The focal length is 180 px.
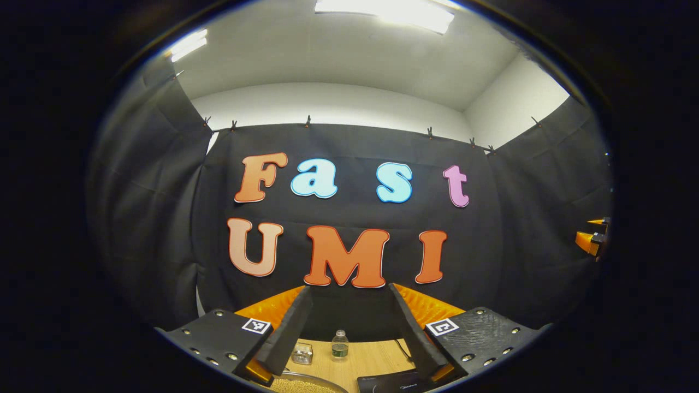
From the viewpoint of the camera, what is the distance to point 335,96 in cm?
147.9

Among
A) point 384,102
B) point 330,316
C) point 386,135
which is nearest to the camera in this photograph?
point 330,316

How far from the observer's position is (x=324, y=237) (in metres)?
0.68

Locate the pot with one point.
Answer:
(306, 385)

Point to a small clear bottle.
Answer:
(339, 345)

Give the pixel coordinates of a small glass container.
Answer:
(301, 352)

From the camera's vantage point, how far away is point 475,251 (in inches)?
26.19

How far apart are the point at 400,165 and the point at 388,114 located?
1091mm

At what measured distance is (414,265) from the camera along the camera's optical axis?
0.66 m

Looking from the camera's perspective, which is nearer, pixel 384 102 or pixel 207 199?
pixel 207 199

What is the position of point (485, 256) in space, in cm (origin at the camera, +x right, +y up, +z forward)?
(71.4, -33.7, 65.5)

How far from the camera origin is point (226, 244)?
657 mm

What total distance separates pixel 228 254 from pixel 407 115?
1.95 m

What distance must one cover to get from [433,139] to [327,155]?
55.3 centimetres

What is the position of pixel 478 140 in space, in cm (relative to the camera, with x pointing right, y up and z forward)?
(163.8, 85.1, 164.2)

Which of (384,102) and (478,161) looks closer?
(478,161)

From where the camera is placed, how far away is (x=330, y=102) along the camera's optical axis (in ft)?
4.72

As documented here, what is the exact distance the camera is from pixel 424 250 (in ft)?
2.21

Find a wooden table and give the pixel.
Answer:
[376,355]

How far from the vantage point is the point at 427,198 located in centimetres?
72.6

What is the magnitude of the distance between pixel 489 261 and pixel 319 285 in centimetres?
86.9

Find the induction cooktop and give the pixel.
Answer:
[391, 381]
